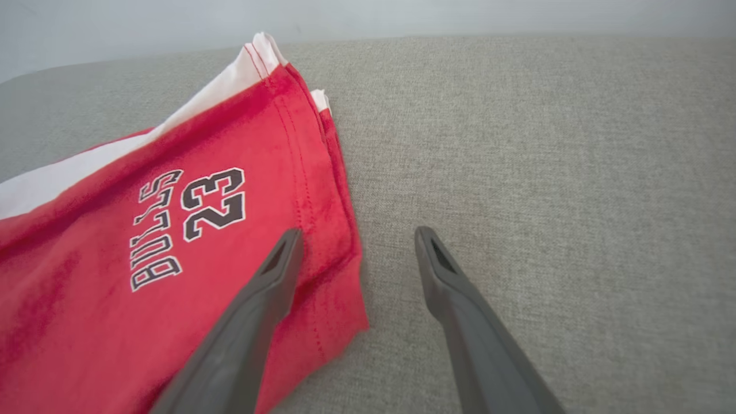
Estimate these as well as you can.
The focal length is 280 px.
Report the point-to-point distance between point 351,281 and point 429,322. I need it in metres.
0.035 m.
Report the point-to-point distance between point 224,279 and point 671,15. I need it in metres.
0.443 m.
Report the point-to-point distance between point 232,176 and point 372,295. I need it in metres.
0.096 m.
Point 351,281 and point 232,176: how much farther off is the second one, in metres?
0.028 m.
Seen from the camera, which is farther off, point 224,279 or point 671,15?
Point 671,15.
